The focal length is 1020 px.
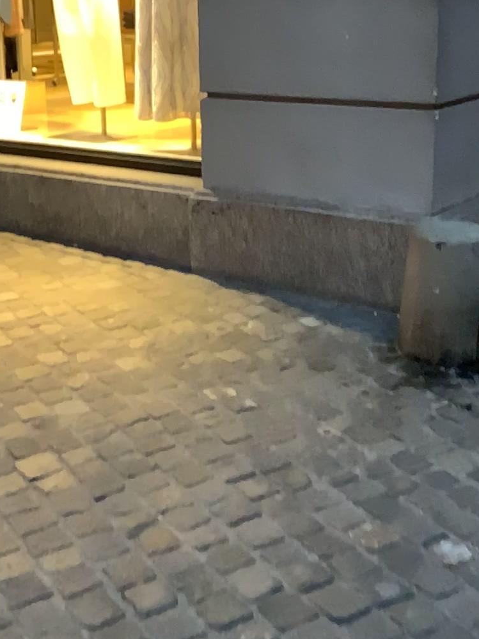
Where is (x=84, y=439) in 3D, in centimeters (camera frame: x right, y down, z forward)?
(-42, 32, 285)

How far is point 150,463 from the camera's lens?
108 inches

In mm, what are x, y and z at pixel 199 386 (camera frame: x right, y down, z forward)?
(-124, 202, 3175)

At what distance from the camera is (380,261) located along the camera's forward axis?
12.3 feet

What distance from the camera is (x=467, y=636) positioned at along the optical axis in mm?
2099

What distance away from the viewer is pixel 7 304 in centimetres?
381

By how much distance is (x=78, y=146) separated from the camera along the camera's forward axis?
4.73 metres

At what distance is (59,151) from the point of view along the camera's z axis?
4.75 m

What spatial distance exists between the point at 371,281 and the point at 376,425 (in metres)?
0.93

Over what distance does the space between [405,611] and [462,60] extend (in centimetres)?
224

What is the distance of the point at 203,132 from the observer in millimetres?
4071

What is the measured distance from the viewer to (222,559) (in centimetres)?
234

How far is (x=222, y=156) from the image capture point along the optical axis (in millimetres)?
4049

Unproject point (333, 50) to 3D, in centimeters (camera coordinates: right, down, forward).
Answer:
(34, -97, 363)
